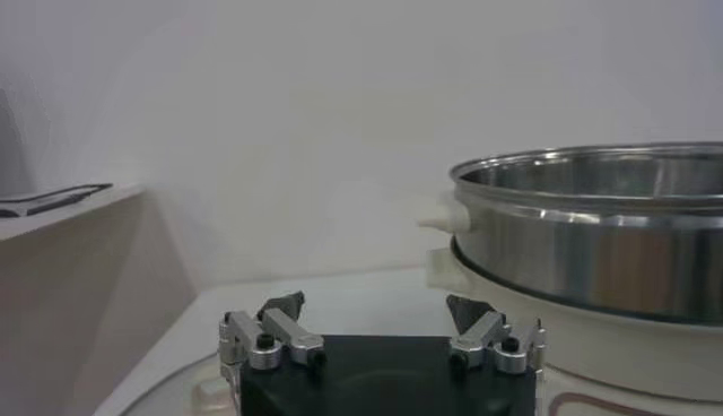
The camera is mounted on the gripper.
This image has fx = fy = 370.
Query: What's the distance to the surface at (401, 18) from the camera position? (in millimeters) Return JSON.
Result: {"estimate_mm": 596}
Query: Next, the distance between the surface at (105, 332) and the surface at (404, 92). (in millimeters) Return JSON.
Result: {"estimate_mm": 746}
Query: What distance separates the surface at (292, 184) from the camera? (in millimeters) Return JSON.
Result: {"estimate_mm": 665}
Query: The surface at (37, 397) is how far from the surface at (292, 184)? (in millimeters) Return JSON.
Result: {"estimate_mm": 715}
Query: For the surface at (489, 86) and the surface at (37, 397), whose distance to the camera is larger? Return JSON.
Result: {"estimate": "surface at (37, 397)"}
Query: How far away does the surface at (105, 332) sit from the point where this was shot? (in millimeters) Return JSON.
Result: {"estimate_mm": 740}
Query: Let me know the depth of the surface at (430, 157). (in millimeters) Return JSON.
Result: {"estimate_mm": 653}
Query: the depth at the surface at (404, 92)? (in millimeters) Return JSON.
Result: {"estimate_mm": 626}
